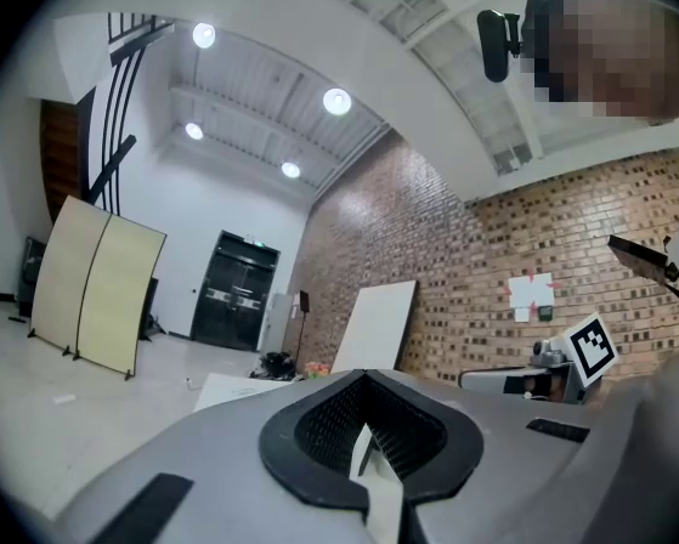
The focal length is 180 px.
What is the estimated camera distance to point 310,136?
184.74 inches

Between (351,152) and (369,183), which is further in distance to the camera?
(351,152)

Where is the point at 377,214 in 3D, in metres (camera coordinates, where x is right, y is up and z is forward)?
(0.578, 0.912, 2.779)

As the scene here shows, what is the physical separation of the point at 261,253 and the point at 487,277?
19.380ft

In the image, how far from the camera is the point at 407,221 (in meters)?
2.143

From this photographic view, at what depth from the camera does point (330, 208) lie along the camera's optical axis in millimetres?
4825

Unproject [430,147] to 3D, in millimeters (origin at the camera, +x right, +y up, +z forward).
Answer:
(646, 934, 1117)

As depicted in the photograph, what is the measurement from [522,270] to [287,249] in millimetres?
6161

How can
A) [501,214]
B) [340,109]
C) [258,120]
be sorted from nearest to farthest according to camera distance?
[501,214]
[340,109]
[258,120]

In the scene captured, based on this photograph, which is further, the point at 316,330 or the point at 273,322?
the point at 273,322

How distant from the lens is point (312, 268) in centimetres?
442.0

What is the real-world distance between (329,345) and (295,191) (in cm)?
569.3

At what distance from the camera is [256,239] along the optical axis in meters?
5.705

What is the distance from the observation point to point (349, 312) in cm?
258.7

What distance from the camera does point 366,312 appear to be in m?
2.074

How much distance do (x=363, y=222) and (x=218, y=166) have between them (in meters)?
5.541

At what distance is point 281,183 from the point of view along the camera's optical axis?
242.94 inches

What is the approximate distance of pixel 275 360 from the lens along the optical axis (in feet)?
11.891

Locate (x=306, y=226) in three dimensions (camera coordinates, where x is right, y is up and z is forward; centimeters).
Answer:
(-117.0, 161.2, 644.1)

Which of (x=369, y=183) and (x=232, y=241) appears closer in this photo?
(x=369, y=183)

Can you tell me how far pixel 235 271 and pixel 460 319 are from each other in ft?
18.995

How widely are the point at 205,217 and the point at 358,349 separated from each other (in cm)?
573.1

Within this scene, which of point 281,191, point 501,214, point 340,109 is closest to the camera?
point 501,214
